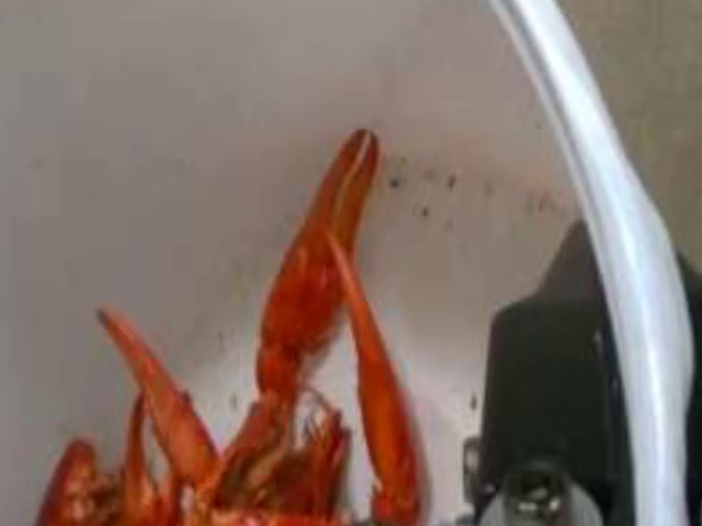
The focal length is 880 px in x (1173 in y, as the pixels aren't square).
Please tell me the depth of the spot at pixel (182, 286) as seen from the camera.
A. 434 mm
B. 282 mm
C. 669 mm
B

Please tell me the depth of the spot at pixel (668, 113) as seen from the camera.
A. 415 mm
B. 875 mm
B

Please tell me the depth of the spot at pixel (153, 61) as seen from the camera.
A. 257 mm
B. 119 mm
A

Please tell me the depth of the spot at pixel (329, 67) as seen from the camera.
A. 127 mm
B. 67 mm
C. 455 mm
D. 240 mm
D

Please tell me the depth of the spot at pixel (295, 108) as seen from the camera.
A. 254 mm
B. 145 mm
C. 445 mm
A

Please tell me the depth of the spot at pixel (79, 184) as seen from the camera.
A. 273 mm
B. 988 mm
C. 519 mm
A

